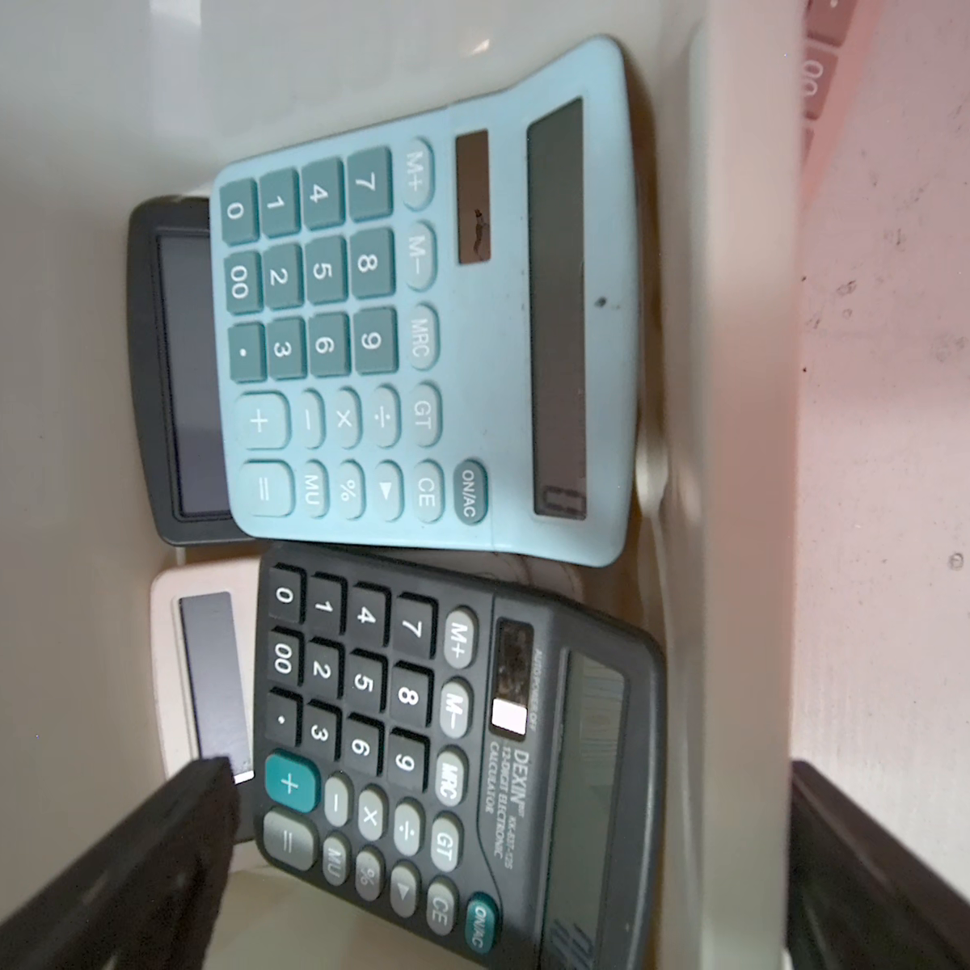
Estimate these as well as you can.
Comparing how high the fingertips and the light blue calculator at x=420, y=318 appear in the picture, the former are lower.
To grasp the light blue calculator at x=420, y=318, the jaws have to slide left.
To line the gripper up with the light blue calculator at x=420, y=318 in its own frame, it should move 3 cm to the left and 6 cm up.
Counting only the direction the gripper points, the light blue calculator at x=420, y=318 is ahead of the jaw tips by 10 cm.
